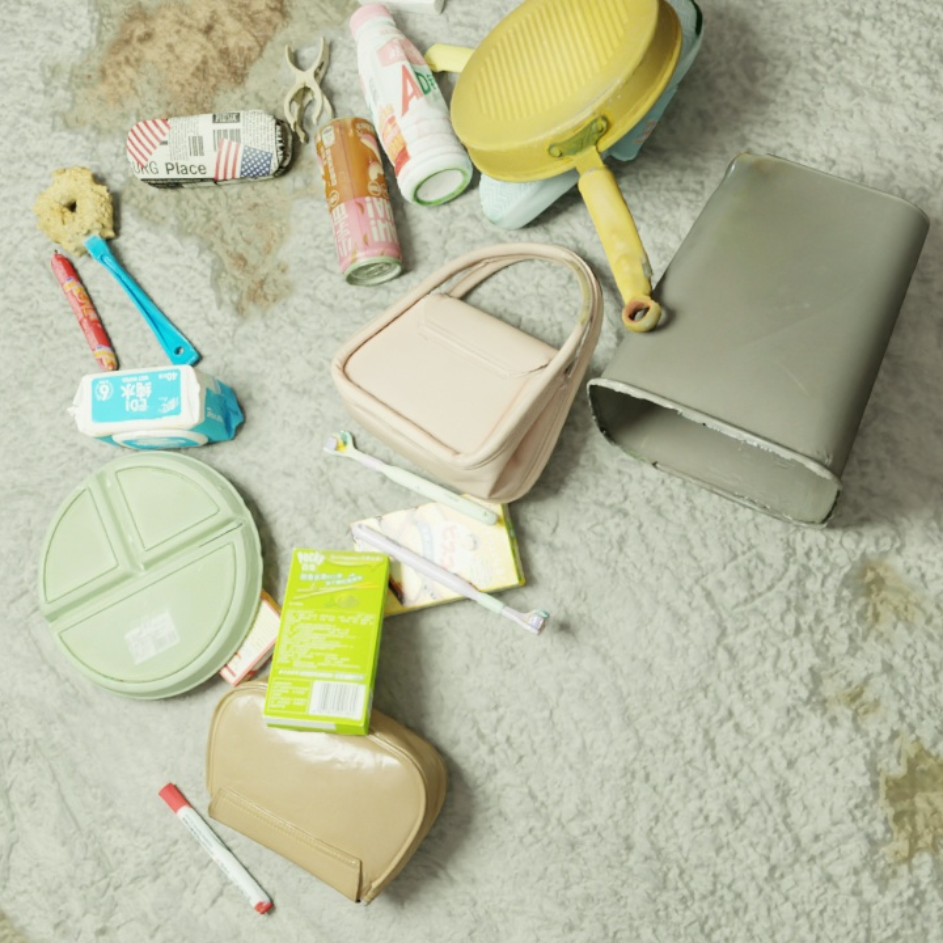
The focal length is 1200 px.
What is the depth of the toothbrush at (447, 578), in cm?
101.7
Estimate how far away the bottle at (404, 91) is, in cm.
110.3
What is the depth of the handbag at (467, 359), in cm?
103.1
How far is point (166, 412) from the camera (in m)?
1.083
